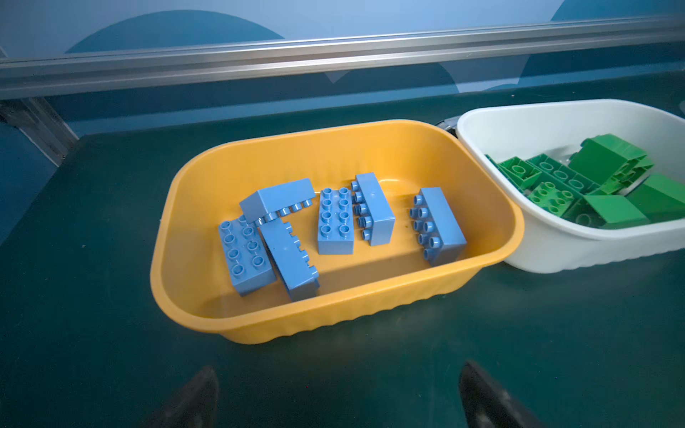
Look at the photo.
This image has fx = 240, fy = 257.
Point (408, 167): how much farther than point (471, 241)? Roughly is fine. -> 6 cm.
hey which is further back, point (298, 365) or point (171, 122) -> Point (171, 122).
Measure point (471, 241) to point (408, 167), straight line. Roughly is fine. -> 10 cm.
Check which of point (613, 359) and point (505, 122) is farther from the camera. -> Point (505, 122).
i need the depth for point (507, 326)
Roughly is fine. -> 18 cm.
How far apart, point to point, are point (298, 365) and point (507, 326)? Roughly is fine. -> 16 cm.
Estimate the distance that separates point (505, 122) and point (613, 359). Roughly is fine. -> 21 cm.
